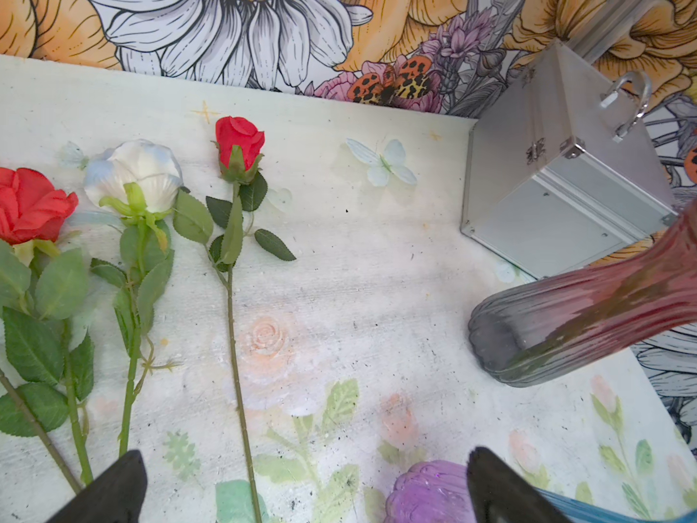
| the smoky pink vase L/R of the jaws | right |
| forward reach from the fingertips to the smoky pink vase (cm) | 21.3 |
